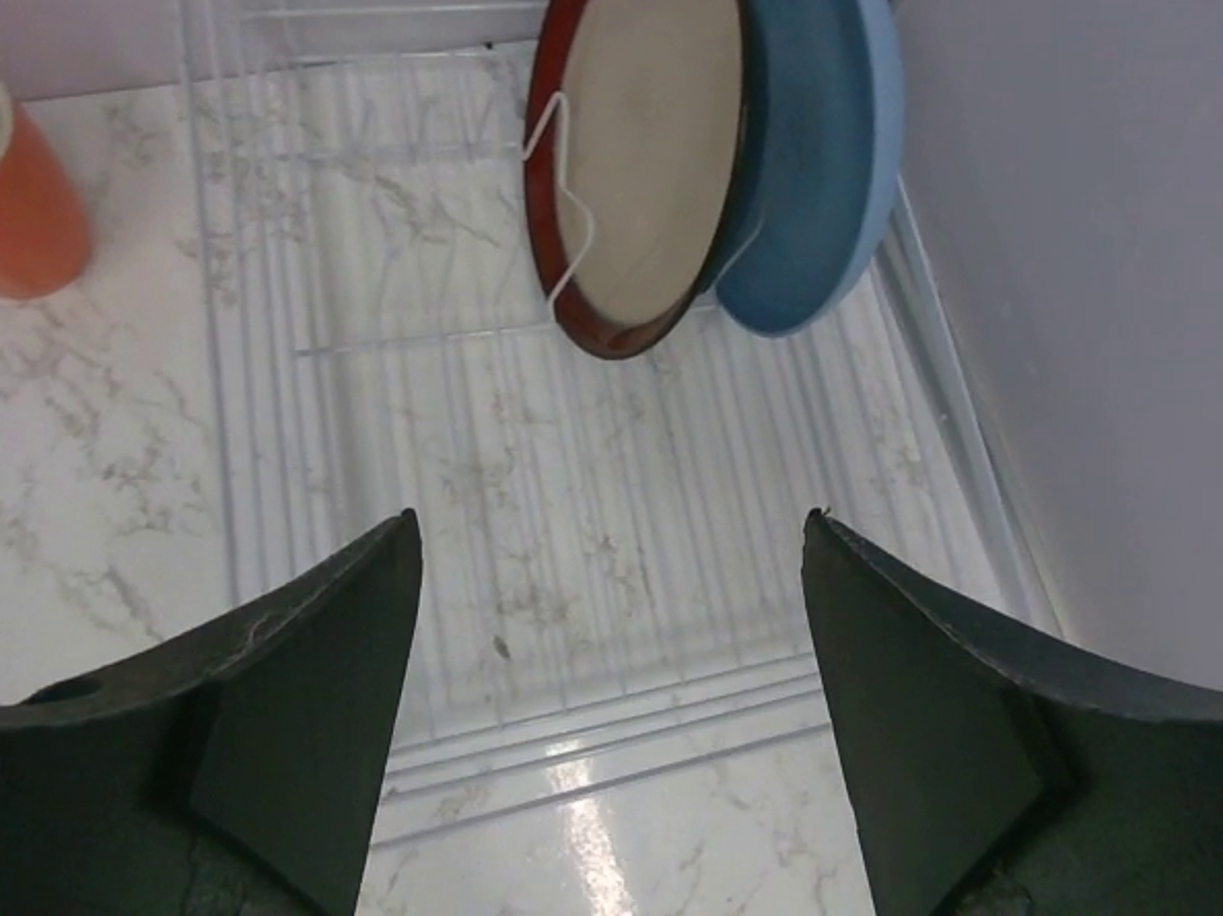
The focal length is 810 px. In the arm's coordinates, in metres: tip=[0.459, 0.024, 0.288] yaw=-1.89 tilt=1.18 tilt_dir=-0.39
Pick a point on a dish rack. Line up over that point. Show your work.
Dish rack: at (612, 637)
Where the gripper would land: (522, 629)
Error right in the picture ≈ 0.045 m
Error up in the picture ≈ -0.003 m
Picture right, in the arm's axes = (cos(yaw), sin(yaw)) = (cos(-1.89), sin(-1.89)) = (-0.314, -0.949)
Picture up, in the arm's axes = (-sin(yaw), cos(yaw)) = (0.949, -0.314)
Move = error right * picture right + error up * picture up = 0.045 * (-0.314, -0.949) + (-0.003) * (0.949, -0.314) = (-0.017, -0.042) m
Target = tip + move = (0.459, 0.024) + (-0.017, -0.042) = (0.442, -0.018) m
Distance to move = sqrt((-0.017)^2 + (-0.042)^2) = 0.045 m
Lined up before the move (within 0.02 m)? 0.045 >= 0.02, so no
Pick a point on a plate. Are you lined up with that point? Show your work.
Plate: at (639, 46)
Where the gripper would land: (522, 629)
Error right in the picture ≈ 0.035 m
Error up in the picture ≈ 0.237 m
Picture right, in the arm's axes = (cos(yaw), sin(yaw)) = (cos(-1.89), sin(-1.89)) = (-0.314, -0.949)
Picture up, in the arm's axes = (-sin(yaw), cos(yaw)) = (0.949, -0.314)
Move = error right * picture right + error up * picture up = 0.035 * (-0.314, -0.949) + 0.237 * (0.949, -0.314) = (0.214, -0.108) m
Target = tip + move = (0.459, 0.024) + (0.214, -0.108) = (0.673, -0.084) m
Distance to move = sqrt(0.214^2 + (-0.108)^2) = 0.240 m
Lined up (within 0.02 m)? 0.240 >= 0.02, so no
